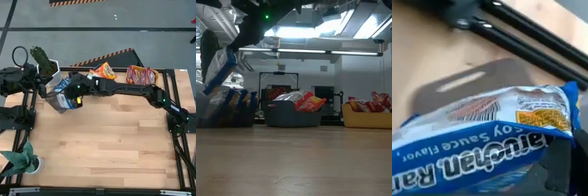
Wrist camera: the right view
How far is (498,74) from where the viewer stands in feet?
1.217

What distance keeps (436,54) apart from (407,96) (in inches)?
2.75

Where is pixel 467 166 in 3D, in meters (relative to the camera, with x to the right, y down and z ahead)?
(-0.008, 0.027, 0.100)

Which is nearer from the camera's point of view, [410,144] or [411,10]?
[410,144]

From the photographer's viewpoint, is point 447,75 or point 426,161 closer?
point 426,161

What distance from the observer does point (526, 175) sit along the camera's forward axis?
62 millimetres

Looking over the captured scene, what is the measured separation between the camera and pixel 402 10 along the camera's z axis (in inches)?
13.79

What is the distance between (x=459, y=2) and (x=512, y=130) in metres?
0.311

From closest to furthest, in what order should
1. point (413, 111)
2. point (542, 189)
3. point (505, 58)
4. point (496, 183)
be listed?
point (542, 189) < point (496, 183) < point (413, 111) < point (505, 58)

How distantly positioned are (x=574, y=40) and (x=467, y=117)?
42.8 cm

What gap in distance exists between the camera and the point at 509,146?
97mm

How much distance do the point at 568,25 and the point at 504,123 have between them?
0.452 meters

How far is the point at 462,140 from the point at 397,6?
302mm

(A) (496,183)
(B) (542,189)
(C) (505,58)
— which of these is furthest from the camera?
(C) (505,58)

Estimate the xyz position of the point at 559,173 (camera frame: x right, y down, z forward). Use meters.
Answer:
(0.018, 0.020, 0.061)

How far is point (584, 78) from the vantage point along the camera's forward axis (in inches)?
16.51

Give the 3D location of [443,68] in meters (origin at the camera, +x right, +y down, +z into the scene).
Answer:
(-0.059, -0.039, 0.339)

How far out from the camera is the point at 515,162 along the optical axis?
0.098 metres

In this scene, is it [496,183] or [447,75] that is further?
[447,75]

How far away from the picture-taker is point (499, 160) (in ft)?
0.322

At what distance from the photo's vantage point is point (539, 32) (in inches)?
16.32

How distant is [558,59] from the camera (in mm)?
423

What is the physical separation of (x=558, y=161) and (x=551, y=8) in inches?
18.69
